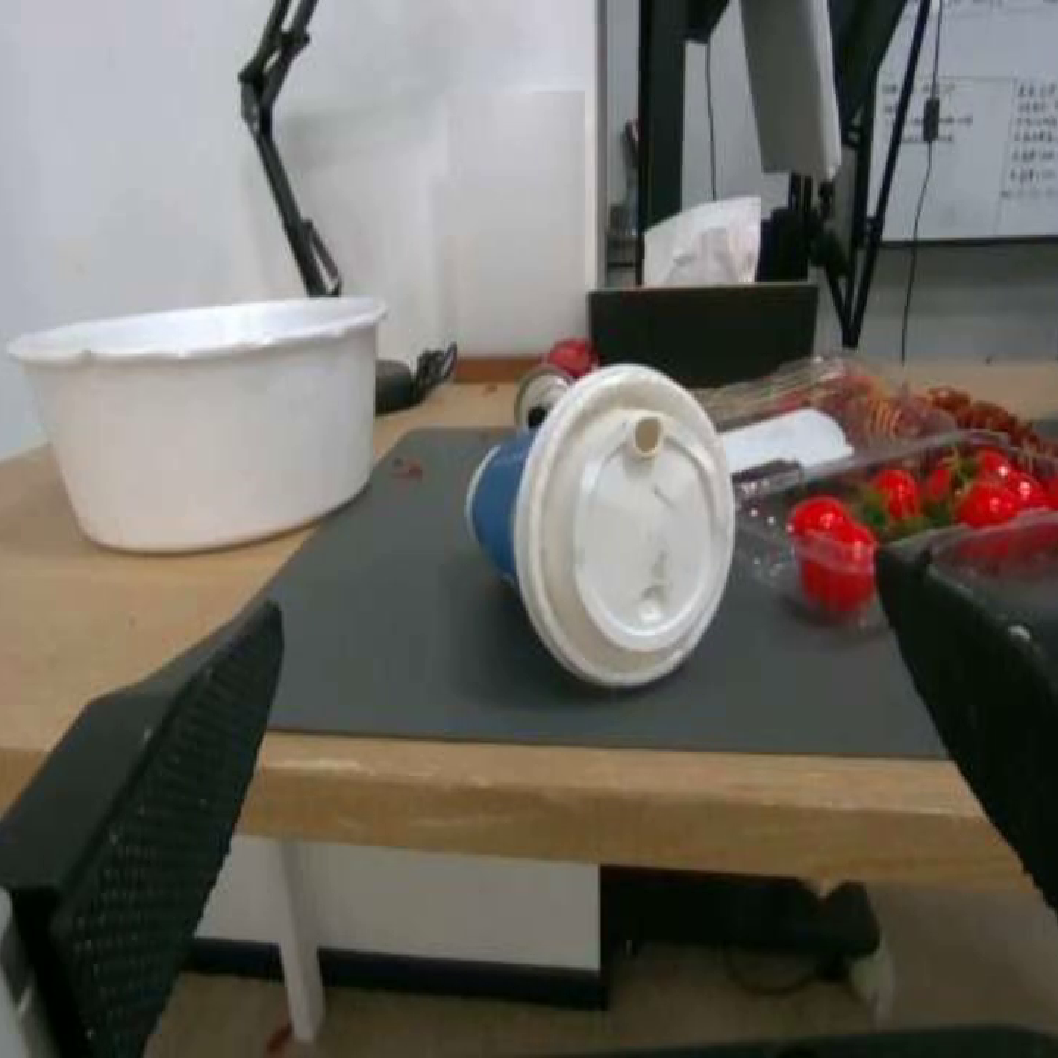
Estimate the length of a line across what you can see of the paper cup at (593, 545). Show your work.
True size ≈ 8.8 cm
Edges: (519, 592), (727, 462)
Size in the image = √((727 − 519)² + (592 − 462)²) = 245 px
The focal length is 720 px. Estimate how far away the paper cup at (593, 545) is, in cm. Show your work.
Distance from the camera = focal length × true size ÷ size in the image = 720 × 8.8 ÷ 245 = 25.9 cm
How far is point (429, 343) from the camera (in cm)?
86.3
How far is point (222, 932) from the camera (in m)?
1.20
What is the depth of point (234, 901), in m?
1.18
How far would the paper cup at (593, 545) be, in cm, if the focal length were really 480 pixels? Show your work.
Distance from the camera = focal length × true size ÷ size in the image = 480 × 8.8 ÷ 245 = 17.2 cm
